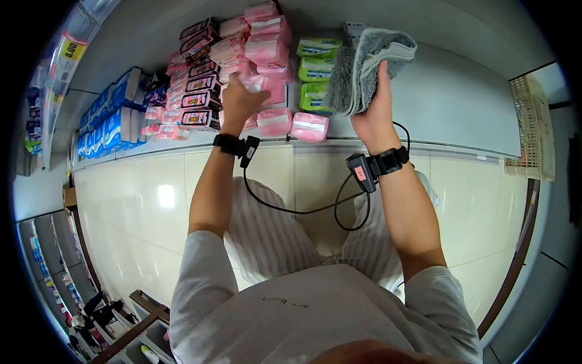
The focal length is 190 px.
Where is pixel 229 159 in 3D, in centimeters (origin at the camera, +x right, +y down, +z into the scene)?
(-13.9, -4.4, 35.8)

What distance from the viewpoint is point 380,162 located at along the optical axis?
0.285 m

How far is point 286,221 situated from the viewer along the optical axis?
1.452ft

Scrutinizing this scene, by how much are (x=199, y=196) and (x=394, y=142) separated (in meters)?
0.369

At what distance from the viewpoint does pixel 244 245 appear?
1.268 ft

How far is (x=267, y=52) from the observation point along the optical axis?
1.187 feet

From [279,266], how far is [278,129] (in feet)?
1.135

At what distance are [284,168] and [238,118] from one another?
17.62 inches

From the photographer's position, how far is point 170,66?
20.76 inches

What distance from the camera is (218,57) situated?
430 millimetres

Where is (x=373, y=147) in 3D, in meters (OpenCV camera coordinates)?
(0.124, -0.056, 0.289)

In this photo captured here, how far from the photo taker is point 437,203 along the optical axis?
34.5cm

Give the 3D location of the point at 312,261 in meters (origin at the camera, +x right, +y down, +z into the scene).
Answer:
(0.039, 0.220, 0.479)

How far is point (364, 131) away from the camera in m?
0.291

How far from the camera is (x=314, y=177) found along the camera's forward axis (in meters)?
0.749
